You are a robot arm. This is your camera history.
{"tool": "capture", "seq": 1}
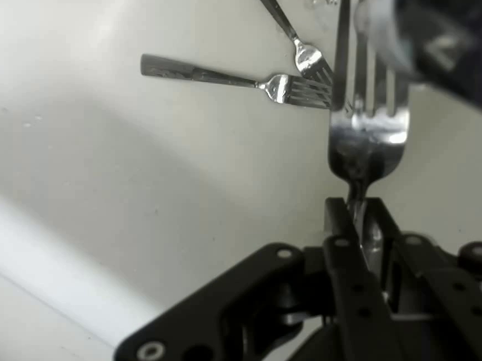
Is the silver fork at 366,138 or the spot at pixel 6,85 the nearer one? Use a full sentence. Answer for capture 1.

When the silver fork at 366,138 and the spot at pixel 6,85 are compared by distance to the camera, the closer is the silver fork at 366,138.

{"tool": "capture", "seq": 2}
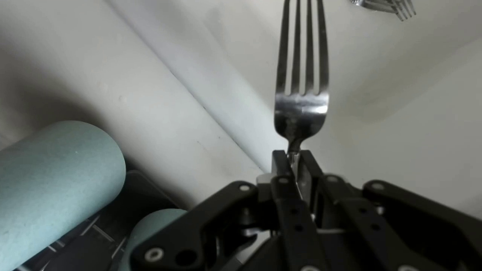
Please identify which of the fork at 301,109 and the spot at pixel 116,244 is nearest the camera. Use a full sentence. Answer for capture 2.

Of the spot at pixel 116,244 and the fork at 301,109, the one nearer the lens is the fork at 301,109.

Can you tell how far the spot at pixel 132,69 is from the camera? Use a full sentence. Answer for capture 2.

Seen from the camera, the spot at pixel 132,69 lies at a depth of 24.9cm.

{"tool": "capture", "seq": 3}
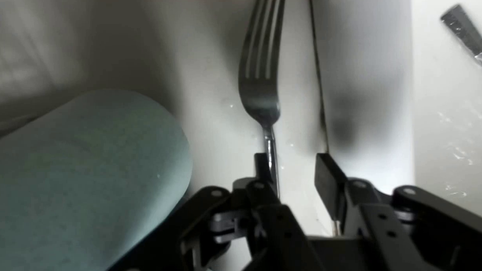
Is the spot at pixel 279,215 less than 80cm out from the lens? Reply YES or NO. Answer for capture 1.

YES

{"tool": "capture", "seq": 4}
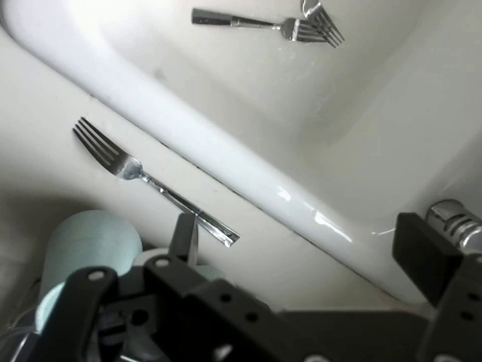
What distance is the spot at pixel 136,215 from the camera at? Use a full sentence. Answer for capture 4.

The distance between the lens and the spot at pixel 136,215 is 38.5cm.

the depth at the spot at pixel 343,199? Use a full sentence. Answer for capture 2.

The scene depth at the spot at pixel 343,199 is 10.5cm.

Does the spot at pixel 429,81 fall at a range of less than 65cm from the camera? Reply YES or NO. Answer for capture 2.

YES

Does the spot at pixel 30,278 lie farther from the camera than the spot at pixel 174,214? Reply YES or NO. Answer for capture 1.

NO

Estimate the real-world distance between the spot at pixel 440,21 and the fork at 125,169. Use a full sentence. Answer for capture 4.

The actual distance between the spot at pixel 440,21 and the fork at 125,169 is close to 45.2cm.

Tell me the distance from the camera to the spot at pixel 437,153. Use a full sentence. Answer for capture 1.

The distance from the camera to the spot at pixel 437,153 is 36.2cm.

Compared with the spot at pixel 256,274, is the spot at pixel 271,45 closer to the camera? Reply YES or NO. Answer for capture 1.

NO

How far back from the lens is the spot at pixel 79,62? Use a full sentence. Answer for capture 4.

The estimated depth of the spot at pixel 79,62 from the camera is 31.1cm.

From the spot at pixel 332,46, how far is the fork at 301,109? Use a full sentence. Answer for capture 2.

The distance separating the spot at pixel 332,46 and the fork at 301,109 is roughly 25.4cm.

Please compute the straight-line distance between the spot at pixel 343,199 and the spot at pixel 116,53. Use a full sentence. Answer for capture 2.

The real-world distance between the spot at pixel 343,199 and the spot at pixel 116,53 is approximately 22.8cm.

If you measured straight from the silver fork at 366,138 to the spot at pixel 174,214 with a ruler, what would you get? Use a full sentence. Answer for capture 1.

The distance separating the silver fork at 366,138 and the spot at pixel 174,214 is roughly 23.2cm.

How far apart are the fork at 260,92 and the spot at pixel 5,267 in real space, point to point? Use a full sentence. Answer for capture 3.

The direct distance between the fork at 260,92 and the spot at pixel 5,267 works out to 13.1cm.

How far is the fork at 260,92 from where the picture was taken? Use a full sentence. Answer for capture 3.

The distance between the camera and the fork at 260,92 comes out to 16.6cm.

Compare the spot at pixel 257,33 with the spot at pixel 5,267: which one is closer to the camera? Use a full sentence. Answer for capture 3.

Measured from the camera, the closer of the spot at pixel 257,33 and the spot at pixel 5,267 is the spot at pixel 5,267.

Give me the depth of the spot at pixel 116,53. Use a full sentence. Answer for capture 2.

The estimated depth of the spot at pixel 116,53 from the camera is 24.5cm.

